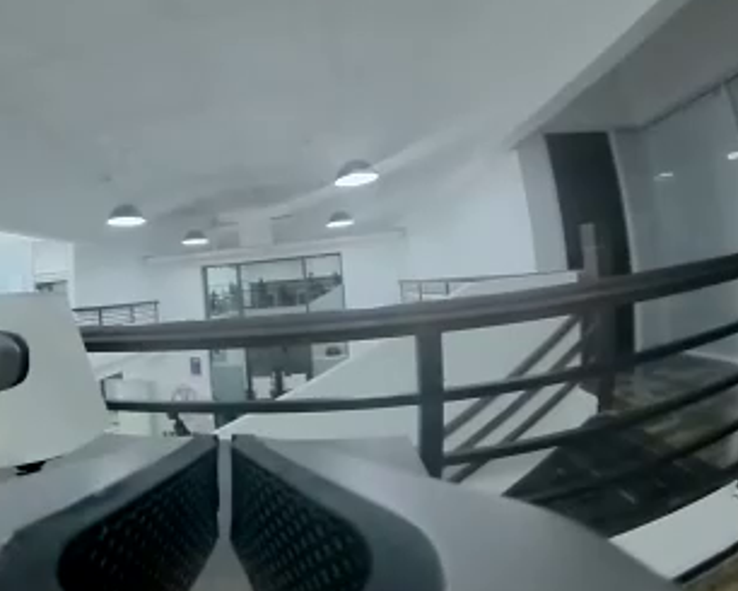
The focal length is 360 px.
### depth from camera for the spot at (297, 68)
3.56 m.

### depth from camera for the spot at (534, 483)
2.50 m.

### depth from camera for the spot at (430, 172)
5.40 m.

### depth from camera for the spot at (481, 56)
3.08 m.

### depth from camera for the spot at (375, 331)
0.94 m.

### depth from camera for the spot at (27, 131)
2.66 m.

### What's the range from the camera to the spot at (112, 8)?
1.89 m.

